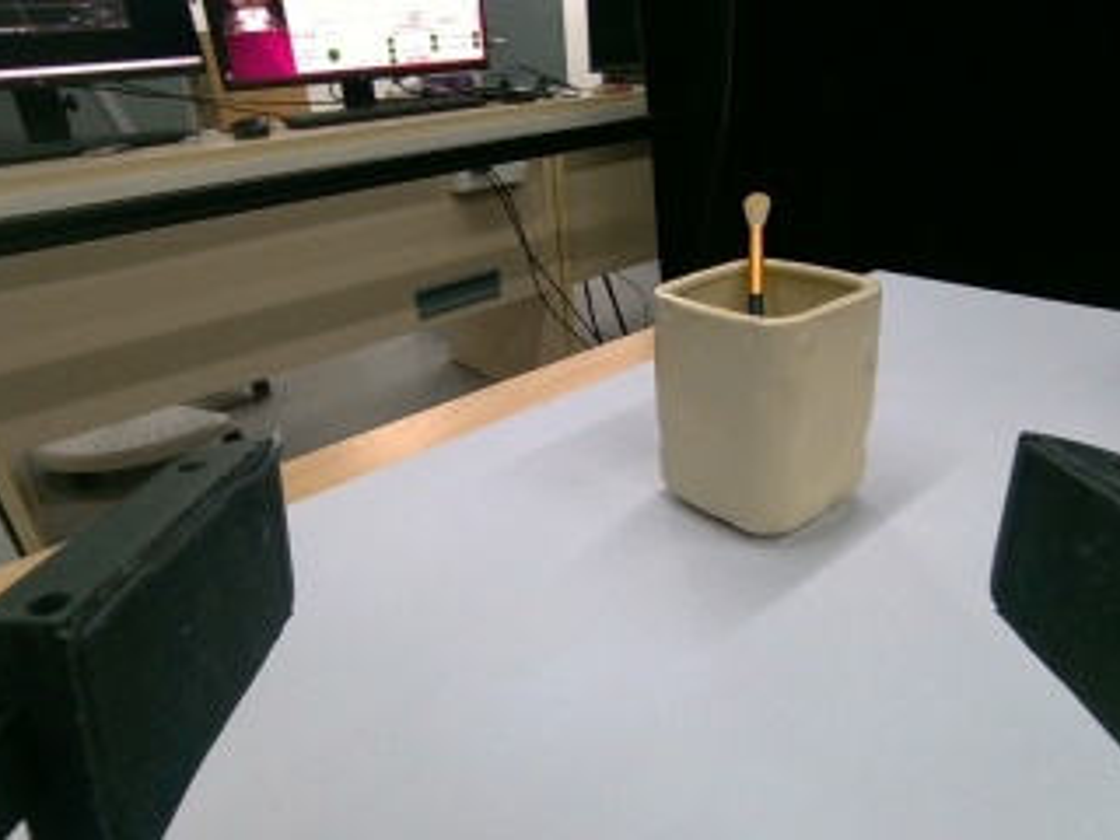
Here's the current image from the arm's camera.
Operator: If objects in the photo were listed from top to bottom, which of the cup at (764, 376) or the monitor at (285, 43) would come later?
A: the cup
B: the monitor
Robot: A
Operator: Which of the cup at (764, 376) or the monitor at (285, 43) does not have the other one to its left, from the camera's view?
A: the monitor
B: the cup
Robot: A
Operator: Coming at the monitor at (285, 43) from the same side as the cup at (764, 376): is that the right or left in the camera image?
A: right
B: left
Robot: A
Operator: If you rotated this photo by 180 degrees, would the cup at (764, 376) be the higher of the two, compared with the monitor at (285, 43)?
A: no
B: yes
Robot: B
